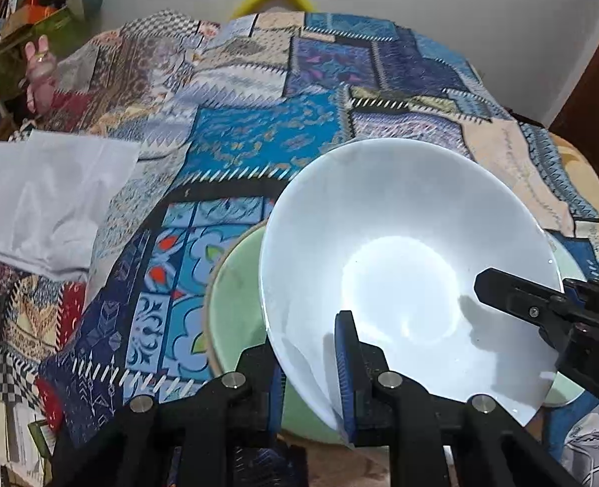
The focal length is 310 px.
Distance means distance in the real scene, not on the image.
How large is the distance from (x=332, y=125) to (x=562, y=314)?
0.321 meters

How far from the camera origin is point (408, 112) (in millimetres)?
372

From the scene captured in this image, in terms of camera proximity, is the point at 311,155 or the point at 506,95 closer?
the point at 311,155

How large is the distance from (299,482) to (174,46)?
2.982 ft

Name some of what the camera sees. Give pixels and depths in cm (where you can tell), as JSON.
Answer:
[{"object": "white bowl", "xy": [403, 271], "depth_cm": 14.9}, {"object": "folded white cloth", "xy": [44, 200]}, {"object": "pale green bowl", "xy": [233, 300], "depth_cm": 15.7}]

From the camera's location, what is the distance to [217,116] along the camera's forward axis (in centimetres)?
45.1

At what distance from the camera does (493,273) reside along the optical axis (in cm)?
12.5

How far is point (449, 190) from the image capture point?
142 millimetres

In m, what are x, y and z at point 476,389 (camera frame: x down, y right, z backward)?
(0.070, 0.084, -0.116)

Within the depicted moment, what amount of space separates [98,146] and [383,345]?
0.536m

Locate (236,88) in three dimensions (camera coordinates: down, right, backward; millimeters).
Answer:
(-274, -114, -484)

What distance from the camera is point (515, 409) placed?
97 mm

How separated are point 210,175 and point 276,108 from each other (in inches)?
5.58

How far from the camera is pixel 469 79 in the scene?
1.951 ft

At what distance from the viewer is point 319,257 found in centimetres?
13.2

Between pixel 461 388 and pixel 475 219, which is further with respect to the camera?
pixel 475 219

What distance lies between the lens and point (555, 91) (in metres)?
1.453

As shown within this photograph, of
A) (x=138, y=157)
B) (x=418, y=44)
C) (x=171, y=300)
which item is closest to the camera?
(x=171, y=300)
